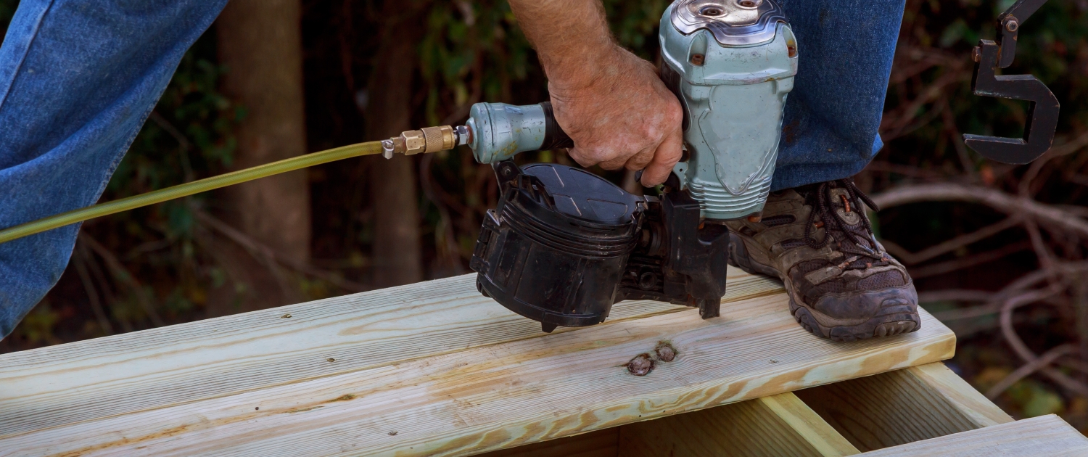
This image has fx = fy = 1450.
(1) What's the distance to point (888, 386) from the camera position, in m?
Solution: 1.38
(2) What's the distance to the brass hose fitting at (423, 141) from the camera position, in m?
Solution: 1.25
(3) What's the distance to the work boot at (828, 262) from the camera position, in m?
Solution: 1.41
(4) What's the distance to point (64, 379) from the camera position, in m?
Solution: 1.27
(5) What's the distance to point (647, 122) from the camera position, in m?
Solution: 1.25
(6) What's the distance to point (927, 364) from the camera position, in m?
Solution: 1.37
